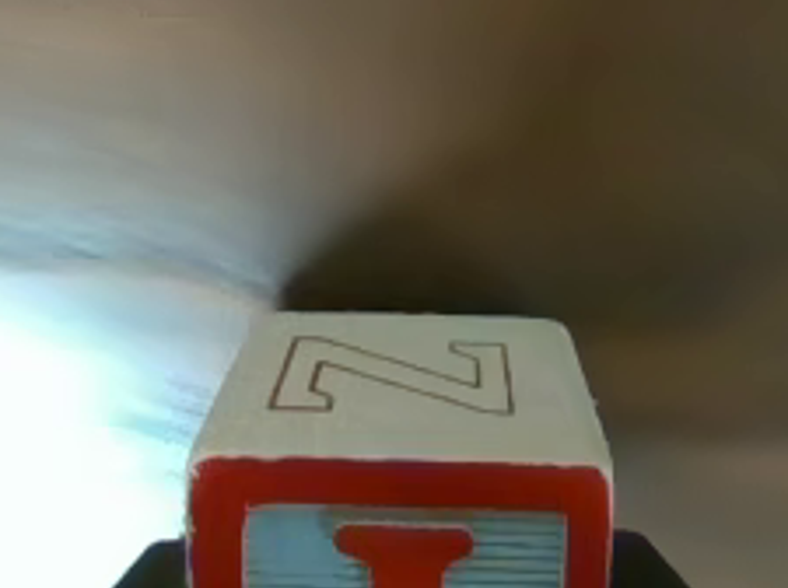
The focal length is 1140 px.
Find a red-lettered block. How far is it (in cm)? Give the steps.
Pixel: (401, 481)
Opposite edges: (190, 567), (607, 567)
Apparent span = 607 - 190 = 417 px
Actual span ~ 3.0 cm
Distance from the camera = focal length * actual span / apparent span = 1140 * 3.0 / 417 = 8.2 cm
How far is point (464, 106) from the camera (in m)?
0.108
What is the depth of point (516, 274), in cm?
11.1
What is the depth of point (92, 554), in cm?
12.0
